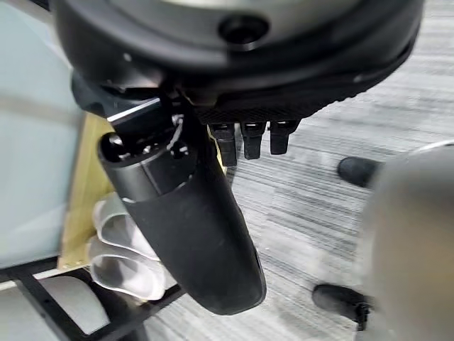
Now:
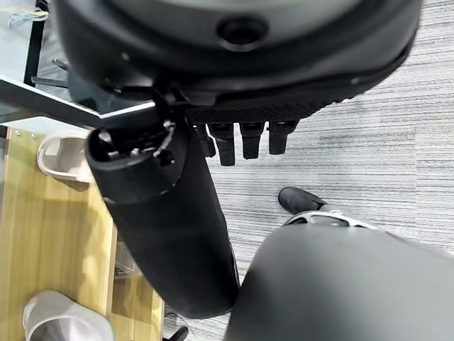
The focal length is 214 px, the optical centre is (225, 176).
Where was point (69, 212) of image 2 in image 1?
hidden
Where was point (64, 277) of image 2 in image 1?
hidden
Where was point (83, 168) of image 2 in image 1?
hidden
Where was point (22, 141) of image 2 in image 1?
hidden
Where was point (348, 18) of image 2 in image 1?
on the gripper
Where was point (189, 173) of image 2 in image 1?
on the gripper
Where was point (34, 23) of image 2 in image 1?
out of view
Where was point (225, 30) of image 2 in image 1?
on the gripper
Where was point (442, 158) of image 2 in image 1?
out of view
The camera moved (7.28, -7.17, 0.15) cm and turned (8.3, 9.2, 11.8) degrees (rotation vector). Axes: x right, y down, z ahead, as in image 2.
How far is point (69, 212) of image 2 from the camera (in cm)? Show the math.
In image 1: hidden, so can't triangulate
Depth by eye: about 46.5 cm
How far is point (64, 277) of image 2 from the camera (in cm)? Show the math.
In image 1: hidden, so can't triangulate
Depth by eye: about 45.2 cm
